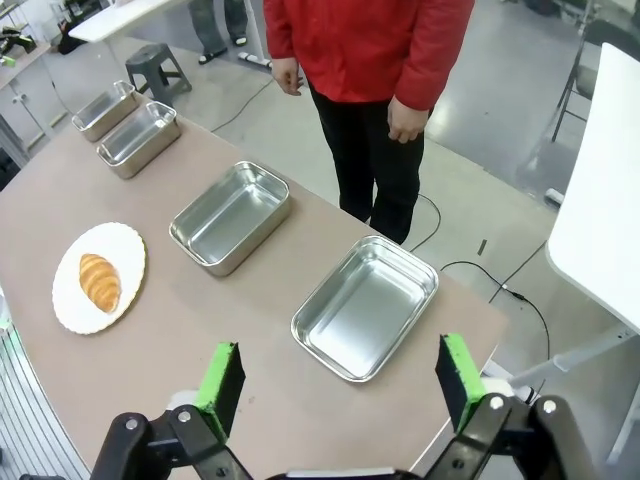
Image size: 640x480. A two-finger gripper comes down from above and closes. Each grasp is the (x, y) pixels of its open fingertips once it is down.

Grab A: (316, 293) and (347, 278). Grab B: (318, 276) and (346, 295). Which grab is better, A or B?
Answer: B

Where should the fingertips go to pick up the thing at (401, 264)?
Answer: [[338, 251], [359, 282]]

